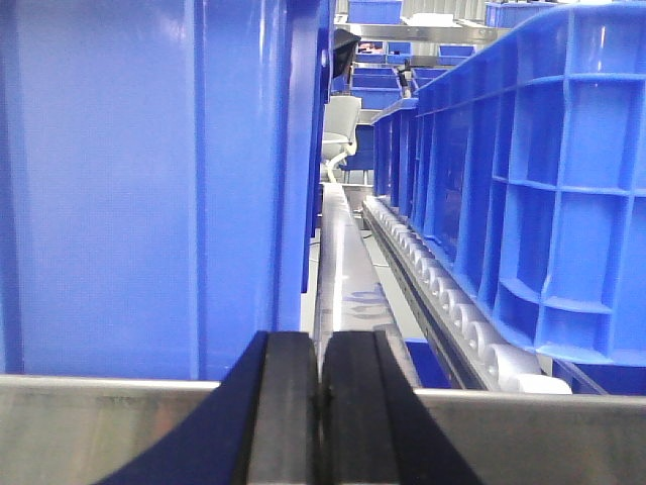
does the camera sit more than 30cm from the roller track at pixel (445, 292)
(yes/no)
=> Yes
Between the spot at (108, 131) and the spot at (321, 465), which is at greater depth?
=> The spot at (108, 131)
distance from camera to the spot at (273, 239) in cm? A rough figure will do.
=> 21cm
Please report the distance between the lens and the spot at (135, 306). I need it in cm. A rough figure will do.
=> 21cm
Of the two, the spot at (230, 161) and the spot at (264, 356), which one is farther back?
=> The spot at (230, 161)
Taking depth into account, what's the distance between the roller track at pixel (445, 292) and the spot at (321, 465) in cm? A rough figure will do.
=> 33cm
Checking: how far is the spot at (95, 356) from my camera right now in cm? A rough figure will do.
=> 21cm
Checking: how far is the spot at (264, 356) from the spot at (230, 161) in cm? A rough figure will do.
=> 11cm
